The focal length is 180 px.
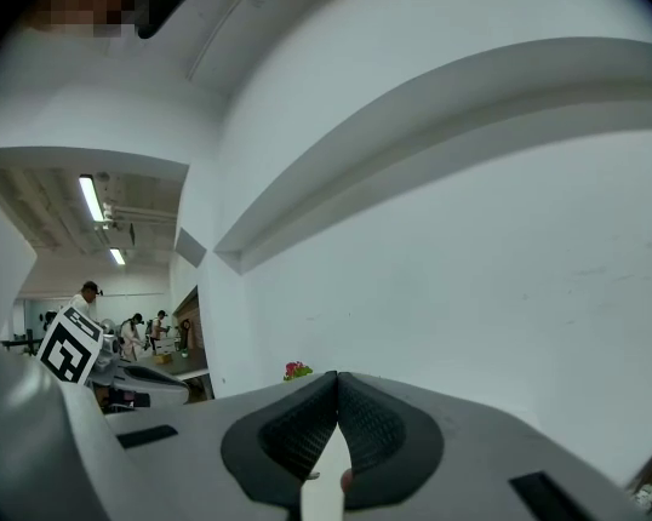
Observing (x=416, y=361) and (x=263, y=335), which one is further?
(x=263, y=335)

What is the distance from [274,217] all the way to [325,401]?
827mm

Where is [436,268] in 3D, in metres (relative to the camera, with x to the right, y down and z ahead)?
(0.262, 0.014, 0.392)

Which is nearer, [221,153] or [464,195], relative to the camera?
[464,195]

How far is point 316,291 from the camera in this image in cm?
64.1

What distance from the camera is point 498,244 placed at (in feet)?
0.997

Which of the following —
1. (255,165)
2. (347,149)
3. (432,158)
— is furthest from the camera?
(255,165)

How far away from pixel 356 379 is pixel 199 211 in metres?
1.310

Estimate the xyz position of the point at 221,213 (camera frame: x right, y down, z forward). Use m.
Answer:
(-0.588, -0.271, 0.957)

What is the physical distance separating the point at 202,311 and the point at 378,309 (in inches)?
46.72

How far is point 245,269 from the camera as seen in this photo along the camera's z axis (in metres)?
1.052

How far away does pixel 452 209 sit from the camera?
37.8 cm

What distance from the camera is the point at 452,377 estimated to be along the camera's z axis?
32.5 cm

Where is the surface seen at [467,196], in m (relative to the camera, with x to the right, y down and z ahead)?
(0.327, -0.158, 0.357)

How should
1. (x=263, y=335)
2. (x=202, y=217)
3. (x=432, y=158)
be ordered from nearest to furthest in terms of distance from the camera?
(x=432, y=158) → (x=263, y=335) → (x=202, y=217)

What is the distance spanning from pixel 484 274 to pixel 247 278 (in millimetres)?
1066

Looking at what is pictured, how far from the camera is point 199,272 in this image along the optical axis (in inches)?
46.41

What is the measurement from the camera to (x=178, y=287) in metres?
2.771

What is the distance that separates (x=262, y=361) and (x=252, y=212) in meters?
0.763

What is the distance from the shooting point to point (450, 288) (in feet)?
1.199

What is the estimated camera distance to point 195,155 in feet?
3.696

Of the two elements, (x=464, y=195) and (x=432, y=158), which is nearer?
(x=464, y=195)

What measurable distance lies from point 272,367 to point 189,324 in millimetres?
2705
